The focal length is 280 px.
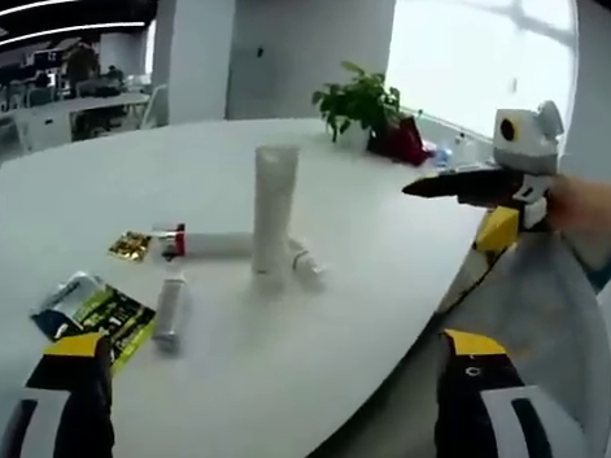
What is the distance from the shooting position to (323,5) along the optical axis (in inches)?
89.99

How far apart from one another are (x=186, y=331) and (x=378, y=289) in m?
0.270

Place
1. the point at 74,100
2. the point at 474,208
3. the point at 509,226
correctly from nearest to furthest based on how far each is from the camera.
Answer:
the point at 509,226, the point at 474,208, the point at 74,100

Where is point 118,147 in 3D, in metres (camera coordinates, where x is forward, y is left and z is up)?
(0.757, 0.638, 0.277)

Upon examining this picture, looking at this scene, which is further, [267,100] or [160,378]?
[267,100]

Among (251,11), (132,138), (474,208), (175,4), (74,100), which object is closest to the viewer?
(474,208)

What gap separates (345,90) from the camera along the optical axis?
1.000 m

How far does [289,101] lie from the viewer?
3035 mm

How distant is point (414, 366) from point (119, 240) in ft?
1.534

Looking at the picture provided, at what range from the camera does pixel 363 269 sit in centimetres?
43.3

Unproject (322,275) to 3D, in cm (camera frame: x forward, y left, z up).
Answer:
(40.3, -2.5, -6.9)

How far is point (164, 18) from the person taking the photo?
203.0 centimetres

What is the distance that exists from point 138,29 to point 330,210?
610.0cm

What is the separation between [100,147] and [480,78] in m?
2.606

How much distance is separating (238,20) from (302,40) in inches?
51.58

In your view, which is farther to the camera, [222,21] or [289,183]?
[222,21]

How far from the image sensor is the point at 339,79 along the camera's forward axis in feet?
8.401

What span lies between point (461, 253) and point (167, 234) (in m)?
0.557

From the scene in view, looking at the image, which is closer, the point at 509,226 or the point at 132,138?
the point at 509,226

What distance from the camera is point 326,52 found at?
2520mm

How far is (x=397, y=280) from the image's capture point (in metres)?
0.420

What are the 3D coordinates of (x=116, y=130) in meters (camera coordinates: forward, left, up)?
(2.473, 2.166, 1.127)

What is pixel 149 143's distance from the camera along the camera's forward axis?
824 millimetres
